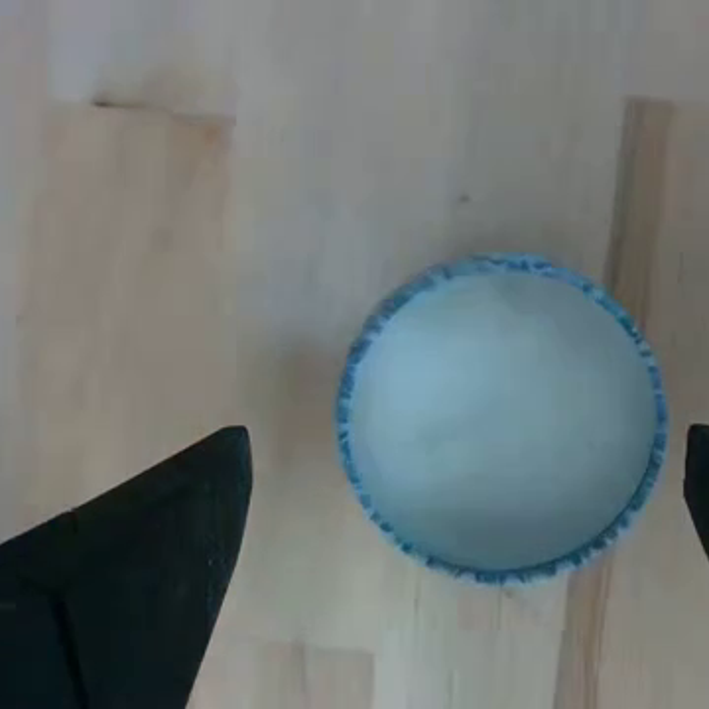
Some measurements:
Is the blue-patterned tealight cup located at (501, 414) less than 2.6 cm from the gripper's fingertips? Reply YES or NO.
YES.

